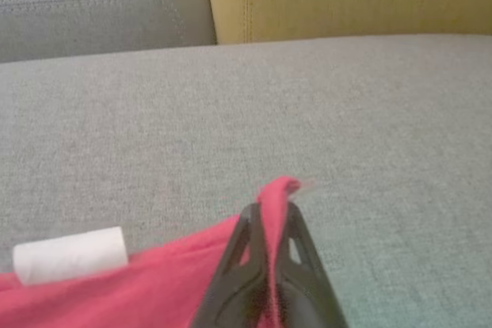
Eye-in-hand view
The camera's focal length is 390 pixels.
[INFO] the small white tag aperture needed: 1.7 centimetres
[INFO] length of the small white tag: 4.1 centimetres
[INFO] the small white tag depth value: 15.1 centimetres
